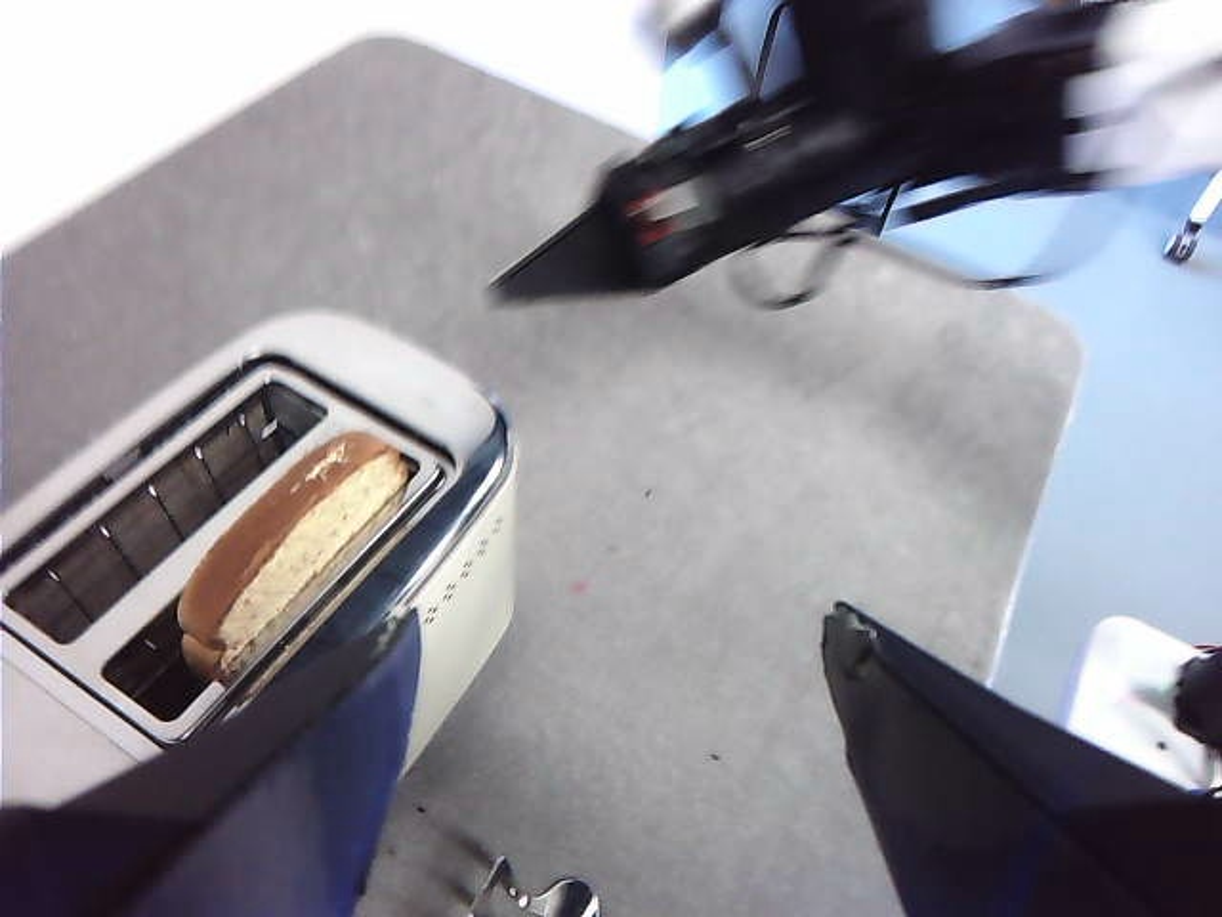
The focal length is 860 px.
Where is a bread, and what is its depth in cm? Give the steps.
Location: (346, 486)
Endpoints: (185, 657), (379, 441)
Size in pixels = √((379 - 185)² + (657 - 441)²) = 290 px
Real size ≈ 10.3 cm
Distance from the camera = focal length × real size / size in pixels = 860 × 10.3 / 290 = 30.5 cm
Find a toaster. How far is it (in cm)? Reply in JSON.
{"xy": [107, 539], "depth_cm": 37.2}
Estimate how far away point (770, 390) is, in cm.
68.4
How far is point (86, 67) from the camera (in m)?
0.665
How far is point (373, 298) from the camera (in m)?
0.694
